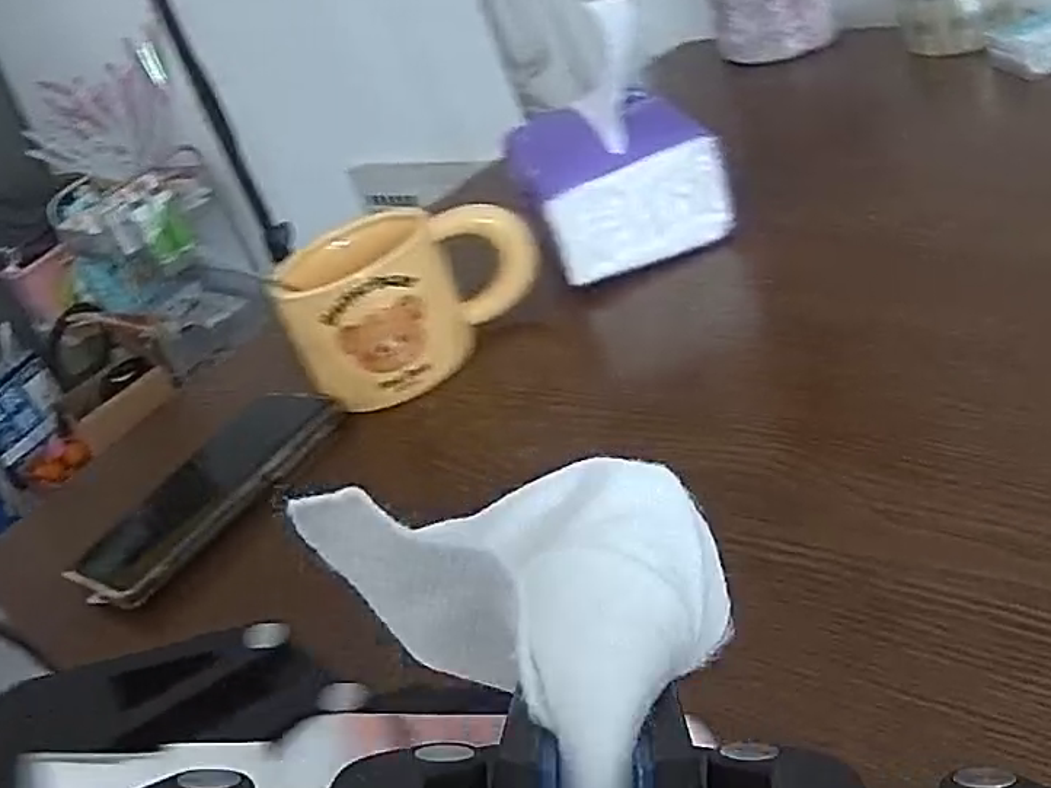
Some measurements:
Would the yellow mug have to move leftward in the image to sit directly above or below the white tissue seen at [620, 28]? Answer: No.
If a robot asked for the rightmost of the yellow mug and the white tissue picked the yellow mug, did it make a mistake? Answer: Yes.
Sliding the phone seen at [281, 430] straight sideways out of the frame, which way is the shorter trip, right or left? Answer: Left.
